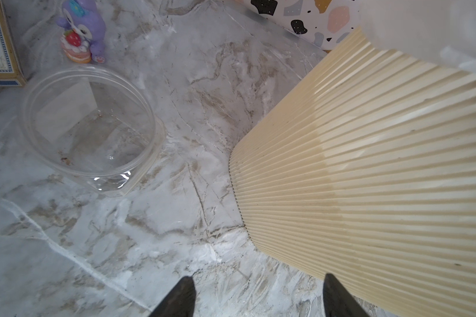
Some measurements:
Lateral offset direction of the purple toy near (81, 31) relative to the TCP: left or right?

Left.

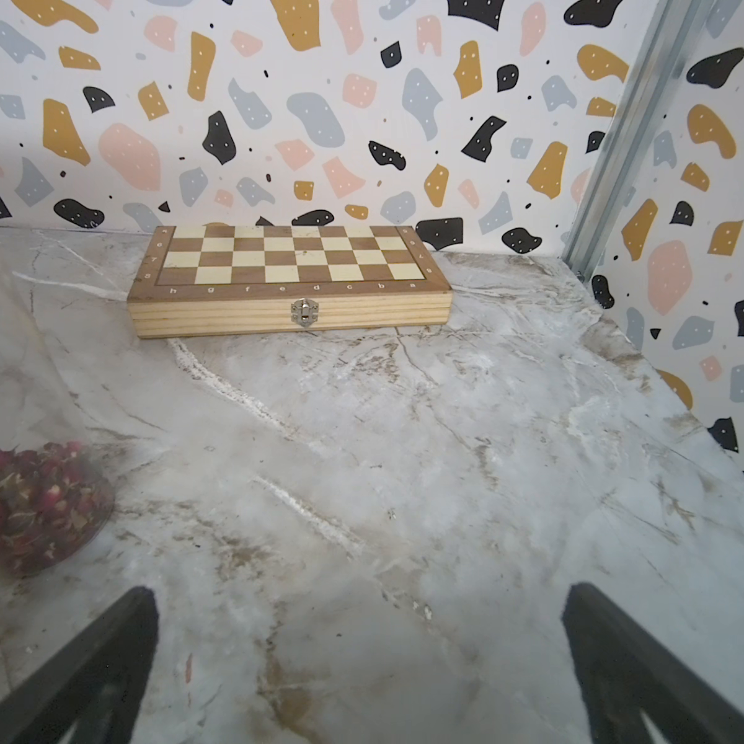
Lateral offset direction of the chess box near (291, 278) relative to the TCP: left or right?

Left.

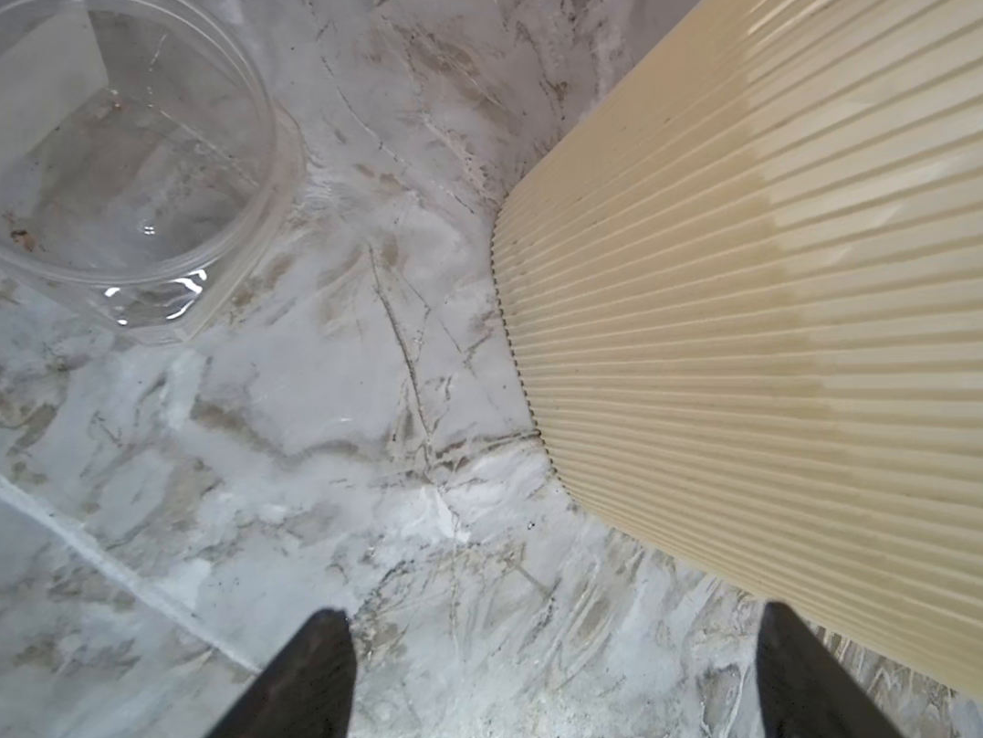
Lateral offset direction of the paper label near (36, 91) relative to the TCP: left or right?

Left.

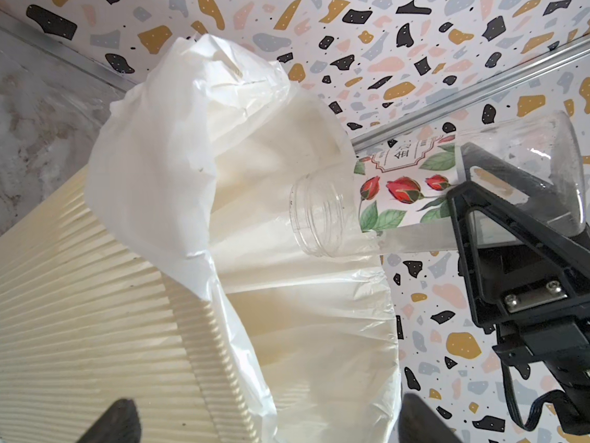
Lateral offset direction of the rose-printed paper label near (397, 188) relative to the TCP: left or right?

Right.

